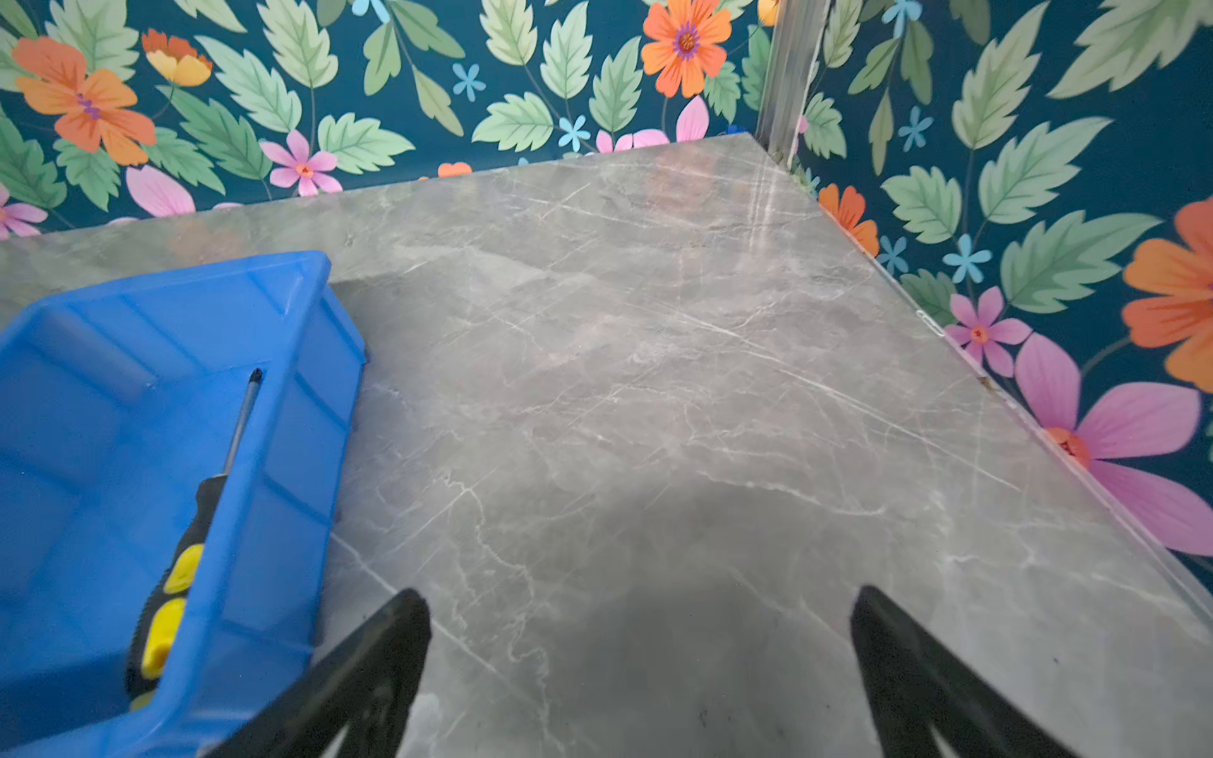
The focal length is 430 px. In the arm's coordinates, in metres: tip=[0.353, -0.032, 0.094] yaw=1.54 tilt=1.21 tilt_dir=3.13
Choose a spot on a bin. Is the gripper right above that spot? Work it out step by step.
Bin: at (128, 359)
Where the gripper would land: (630, 679)
Offset right in the image ≈ -0.265 m
Offset up in the image ≈ 0.133 m
Image right, in the arm's axes = (cos(yaw), sin(yaw)) = (cos(1.54), sin(1.54)) = (0.031, 1.000)
Image up, in the arm's axes = (-sin(yaw), cos(yaw)) = (-1.000, 0.031)
Move = offset right · image right + offset up · image up = -0.265 · (0.031, 1.000) + 0.133 · (-1.000, 0.031) = (-0.141, -0.261) m
Goal = tip + move = (0.353, -0.032) + (-0.141, -0.261) = (0.212, -0.293) m
Length of the move = √((-0.141)² + (-0.261)²) = 0.297 m
Lined up (within 0.02 m)? 0.297 ≥ 0.02, so no
